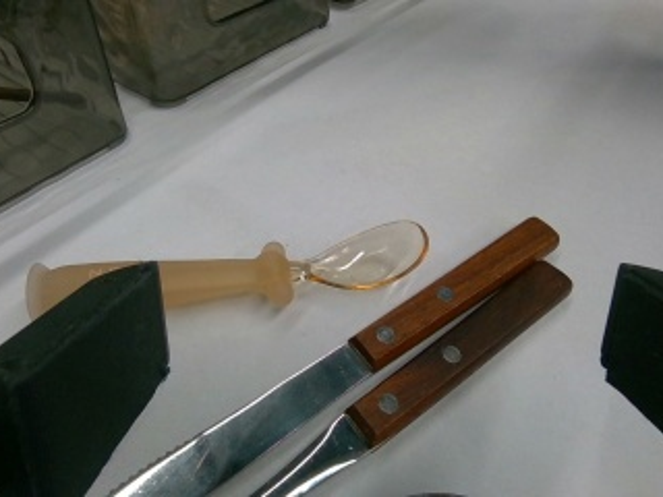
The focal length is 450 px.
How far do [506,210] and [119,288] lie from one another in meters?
0.175

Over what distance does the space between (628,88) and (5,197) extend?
0.357 meters

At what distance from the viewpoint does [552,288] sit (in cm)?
16.2

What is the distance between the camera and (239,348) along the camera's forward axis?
0.482ft

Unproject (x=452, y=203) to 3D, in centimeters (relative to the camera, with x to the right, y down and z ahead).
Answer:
(5.5, -2.0, 20.3)

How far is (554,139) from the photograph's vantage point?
0.245 meters

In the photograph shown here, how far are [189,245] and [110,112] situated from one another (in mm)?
75

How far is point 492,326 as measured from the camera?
0.149m

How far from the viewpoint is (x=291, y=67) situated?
27.1 cm

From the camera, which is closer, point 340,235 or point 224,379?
point 224,379

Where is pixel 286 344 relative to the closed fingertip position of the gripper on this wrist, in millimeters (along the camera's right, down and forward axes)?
(-27, 24, 36)

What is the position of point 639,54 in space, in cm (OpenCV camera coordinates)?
(23.2, -14.6, 33.0)

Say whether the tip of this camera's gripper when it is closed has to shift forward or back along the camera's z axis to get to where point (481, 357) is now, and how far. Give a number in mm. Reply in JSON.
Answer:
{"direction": "forward", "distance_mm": 29}

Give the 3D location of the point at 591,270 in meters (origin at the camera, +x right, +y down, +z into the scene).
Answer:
(0.108, 0.009, 0.183)

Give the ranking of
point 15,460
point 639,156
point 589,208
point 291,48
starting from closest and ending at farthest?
1. point 15,460
2. point 589,208
3. point 639,156
4. point 291,48

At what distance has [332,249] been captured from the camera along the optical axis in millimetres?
177

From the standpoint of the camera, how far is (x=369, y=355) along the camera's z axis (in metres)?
0.139

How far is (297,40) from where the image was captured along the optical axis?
0.966 ft

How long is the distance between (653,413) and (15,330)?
0.171 meters

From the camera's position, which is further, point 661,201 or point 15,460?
point 661,201

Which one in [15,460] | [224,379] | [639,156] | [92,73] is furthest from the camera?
[639,156]

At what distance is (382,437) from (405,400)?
0.012m

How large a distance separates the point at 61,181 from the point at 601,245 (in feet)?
0.768

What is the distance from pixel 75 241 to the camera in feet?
0.560

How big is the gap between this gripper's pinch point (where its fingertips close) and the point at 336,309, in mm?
50

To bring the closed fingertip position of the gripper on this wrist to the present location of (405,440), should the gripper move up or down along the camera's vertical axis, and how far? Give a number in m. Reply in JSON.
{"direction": "down", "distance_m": 0.049}

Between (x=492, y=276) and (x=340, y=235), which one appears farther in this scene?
(x=340, y=235)
